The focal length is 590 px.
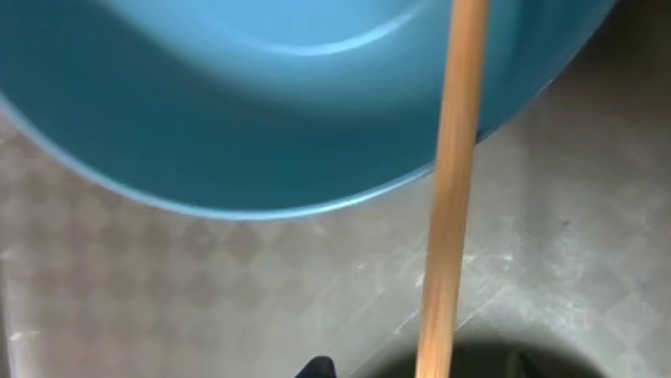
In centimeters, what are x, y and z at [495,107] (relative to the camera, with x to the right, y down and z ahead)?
(3.4, -1.7, 11.9)

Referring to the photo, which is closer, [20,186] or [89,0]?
[89,0]

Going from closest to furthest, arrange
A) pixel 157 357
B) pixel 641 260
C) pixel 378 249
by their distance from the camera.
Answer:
pixel 641 260 → pixel 378 249 → pixel 157 357

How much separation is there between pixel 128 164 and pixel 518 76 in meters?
0.103

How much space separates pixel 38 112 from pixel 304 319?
100mm

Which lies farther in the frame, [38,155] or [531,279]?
[38,155]

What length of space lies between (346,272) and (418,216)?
3.1 centimetres

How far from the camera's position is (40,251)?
23.8 centimetres

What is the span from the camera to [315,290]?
0.196 m

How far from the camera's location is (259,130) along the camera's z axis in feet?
0.591

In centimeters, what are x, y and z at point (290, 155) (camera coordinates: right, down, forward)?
(-1.2, -0.9, 16.7)

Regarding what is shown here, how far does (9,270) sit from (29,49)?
0.354ft

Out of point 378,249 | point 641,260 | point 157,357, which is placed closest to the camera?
point 641,260

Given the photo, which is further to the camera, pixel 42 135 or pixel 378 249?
pixel 378 249

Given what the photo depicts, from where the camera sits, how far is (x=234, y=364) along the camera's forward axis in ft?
0.697

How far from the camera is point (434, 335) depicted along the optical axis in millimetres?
113

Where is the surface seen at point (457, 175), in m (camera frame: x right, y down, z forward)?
(0.024, -0.003, 0.113)

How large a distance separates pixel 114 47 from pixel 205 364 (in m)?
0.112

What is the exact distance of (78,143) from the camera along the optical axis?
0.537 ft

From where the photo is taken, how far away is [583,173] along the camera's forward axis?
0.158m

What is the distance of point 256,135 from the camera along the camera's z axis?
17.8cm

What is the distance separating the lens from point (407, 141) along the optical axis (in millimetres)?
148
